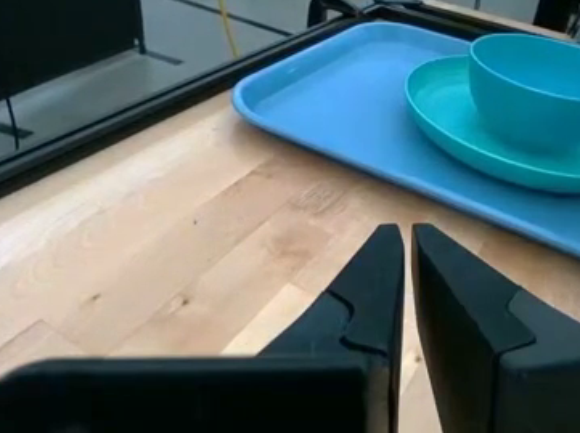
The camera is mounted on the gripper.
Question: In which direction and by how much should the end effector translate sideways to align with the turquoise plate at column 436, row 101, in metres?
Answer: Something like 0.074 metres right.

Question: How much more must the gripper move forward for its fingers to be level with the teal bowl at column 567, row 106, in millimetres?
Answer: Around 307 millimetres to go.

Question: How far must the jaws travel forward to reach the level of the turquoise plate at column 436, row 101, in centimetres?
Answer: 42.4 centimetres along the approach axis.

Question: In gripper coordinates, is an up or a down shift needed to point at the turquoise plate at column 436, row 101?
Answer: The gripper should go down.

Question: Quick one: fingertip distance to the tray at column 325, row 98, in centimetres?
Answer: 43.9 centimetres.

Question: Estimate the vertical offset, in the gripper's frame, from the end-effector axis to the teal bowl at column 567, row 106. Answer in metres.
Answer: You'd move 0.054 metres down.

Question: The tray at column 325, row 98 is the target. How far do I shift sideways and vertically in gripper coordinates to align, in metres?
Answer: It's 0.040 metres left and 0.079 metres down in the gripper's frame.

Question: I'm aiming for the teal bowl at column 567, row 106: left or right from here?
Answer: Right, I think.

